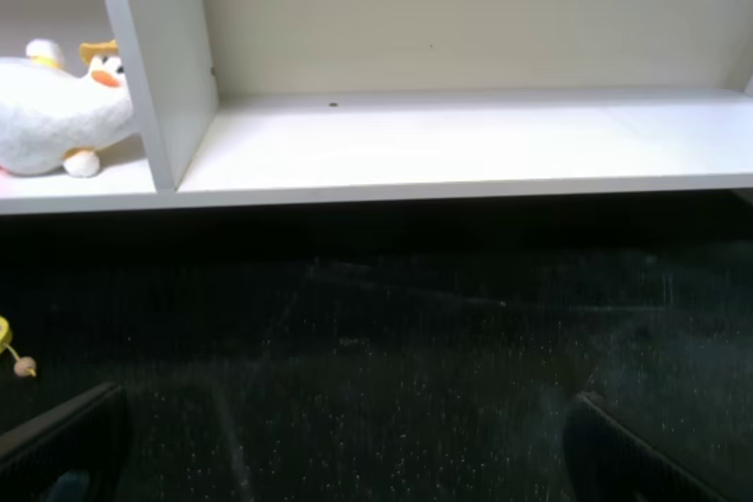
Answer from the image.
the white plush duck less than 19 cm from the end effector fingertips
No

